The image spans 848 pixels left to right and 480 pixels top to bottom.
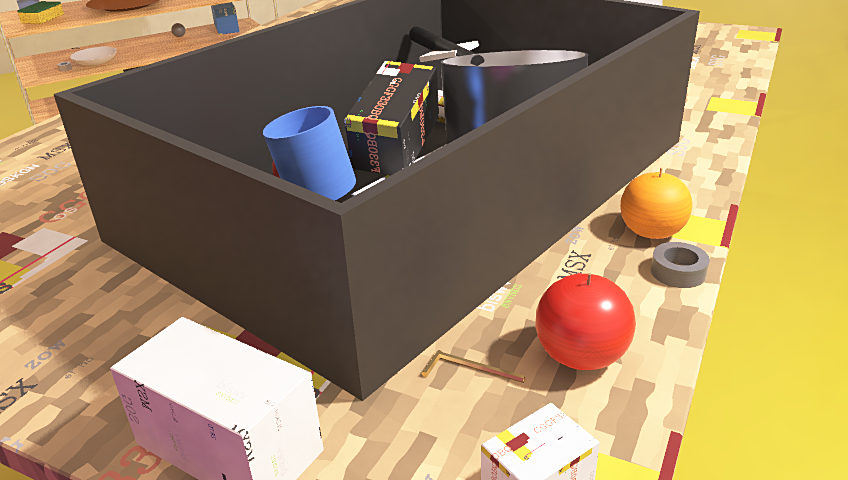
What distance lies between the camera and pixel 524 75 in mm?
764

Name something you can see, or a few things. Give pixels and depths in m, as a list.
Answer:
- box (392, 118): 0.767 m

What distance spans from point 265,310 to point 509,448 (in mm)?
253

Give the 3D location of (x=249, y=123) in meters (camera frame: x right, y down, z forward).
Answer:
(-0.214, -0.143, 0.885)

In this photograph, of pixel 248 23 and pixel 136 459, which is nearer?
pixel 136 459

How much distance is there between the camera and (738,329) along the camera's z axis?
1.582 meters

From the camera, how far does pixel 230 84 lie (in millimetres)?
846

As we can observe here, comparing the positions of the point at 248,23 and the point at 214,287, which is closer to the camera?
the point at 214,287

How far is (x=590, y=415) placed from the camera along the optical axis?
0.548 metres

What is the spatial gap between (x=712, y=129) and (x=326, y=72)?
0.527m

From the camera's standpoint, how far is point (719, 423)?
1.355 meters

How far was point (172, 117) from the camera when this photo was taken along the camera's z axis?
801 millimetres

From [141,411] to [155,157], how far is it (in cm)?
22.5

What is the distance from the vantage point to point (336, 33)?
37.34 inches

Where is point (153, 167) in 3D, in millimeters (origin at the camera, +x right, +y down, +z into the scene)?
(-237, -63, 632)

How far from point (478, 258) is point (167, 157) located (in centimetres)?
27.9

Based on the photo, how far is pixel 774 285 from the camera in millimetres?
1712

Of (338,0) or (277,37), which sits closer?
(277,37)
